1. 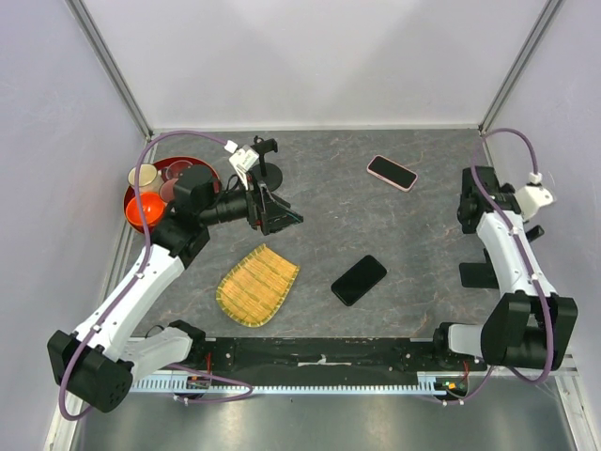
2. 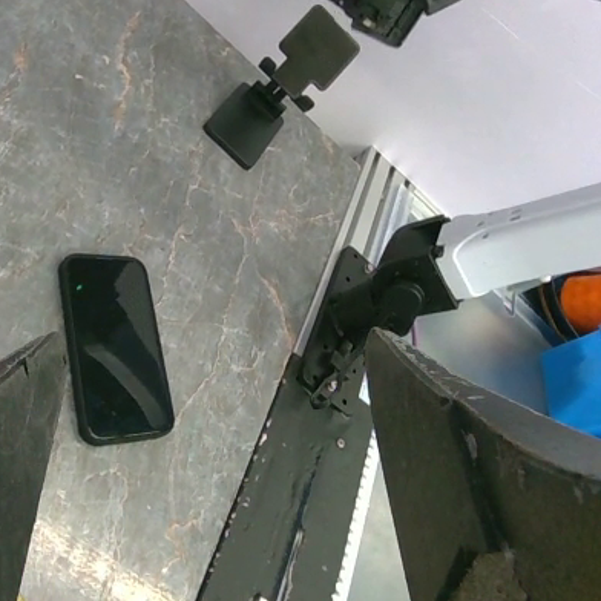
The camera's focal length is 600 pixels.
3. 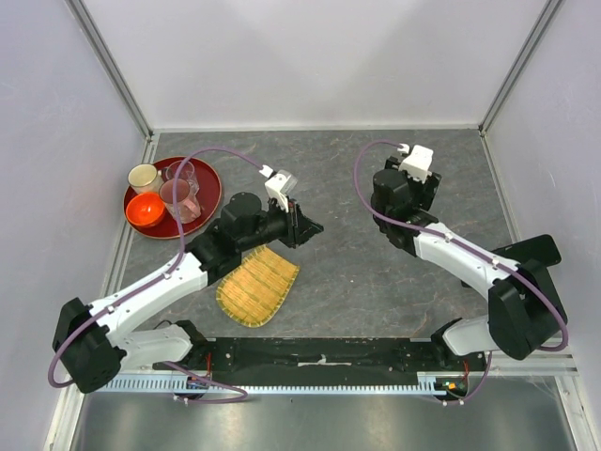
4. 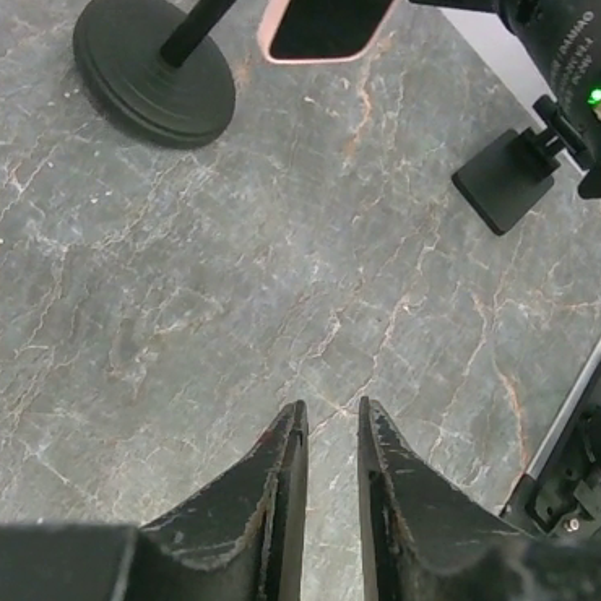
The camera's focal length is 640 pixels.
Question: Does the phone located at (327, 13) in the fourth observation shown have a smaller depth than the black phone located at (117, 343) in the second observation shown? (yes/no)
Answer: yes

